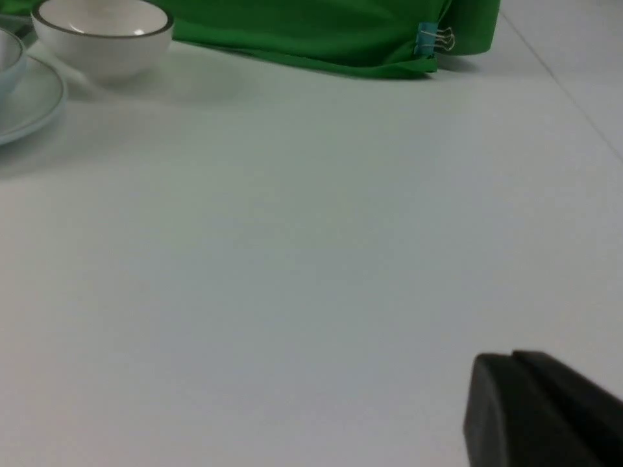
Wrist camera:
The scene depth at the spot at pixel [182, 335] is 0.297 m.
The scene depth at the spot at pixel [366, 129] is 0.528 m.
The scene depth at the spot at pixel [187, 287] is 0.327 m.
The scene depth at the spot at pixel [76, 206] is 0.373 m.
The scene depth at the spot at pixel [497, 241] is 0.408 m.
The scene depth at the spot at pixel [266, 245] is 0.368 m.
